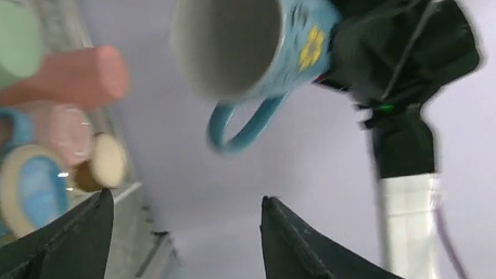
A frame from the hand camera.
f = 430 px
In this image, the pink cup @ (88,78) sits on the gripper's left.
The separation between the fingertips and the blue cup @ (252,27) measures 128 mm.
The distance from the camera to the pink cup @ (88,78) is 439 mm.
